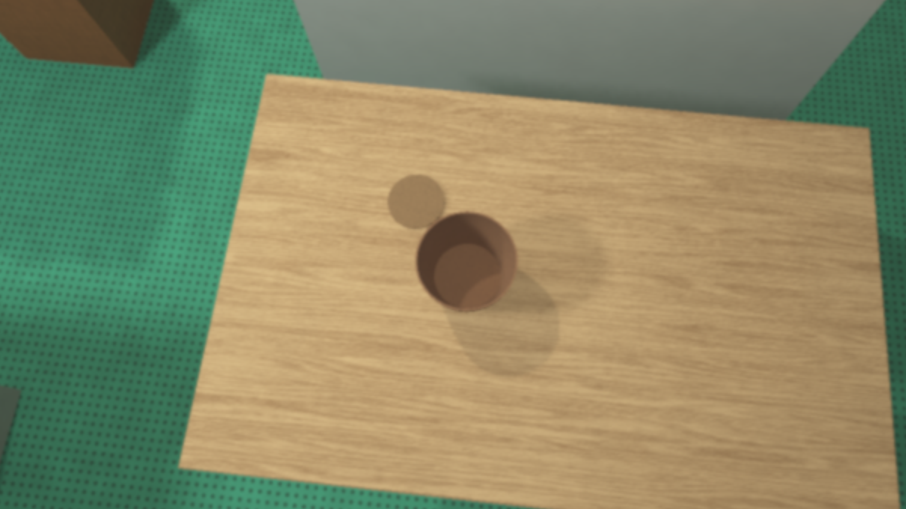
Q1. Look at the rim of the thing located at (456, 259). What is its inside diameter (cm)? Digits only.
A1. 13.8

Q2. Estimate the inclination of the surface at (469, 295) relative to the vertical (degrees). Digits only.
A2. 90

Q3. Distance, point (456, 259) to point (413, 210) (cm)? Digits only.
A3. 10.3

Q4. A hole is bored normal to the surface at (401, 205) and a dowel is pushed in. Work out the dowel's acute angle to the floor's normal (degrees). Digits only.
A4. 0

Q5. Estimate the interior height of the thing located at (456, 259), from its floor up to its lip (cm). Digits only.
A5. 9.0

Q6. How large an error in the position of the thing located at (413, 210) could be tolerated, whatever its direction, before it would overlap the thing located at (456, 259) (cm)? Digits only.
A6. 4.5

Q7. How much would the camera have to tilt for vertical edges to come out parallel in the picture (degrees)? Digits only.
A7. 74

